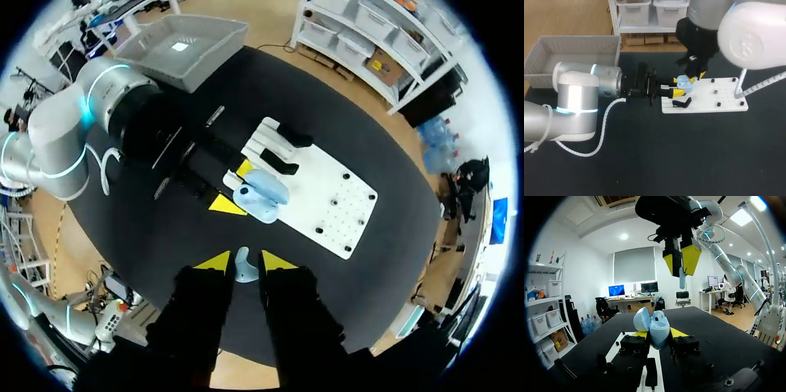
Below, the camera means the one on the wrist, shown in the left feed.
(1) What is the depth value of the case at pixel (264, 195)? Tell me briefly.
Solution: Around 16.7cm.
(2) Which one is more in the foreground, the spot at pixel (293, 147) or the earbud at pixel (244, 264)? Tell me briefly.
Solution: Closer: the earbud at pixel (244, 264)
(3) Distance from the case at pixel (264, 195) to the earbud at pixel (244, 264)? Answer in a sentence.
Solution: It comes to 7.9cm.
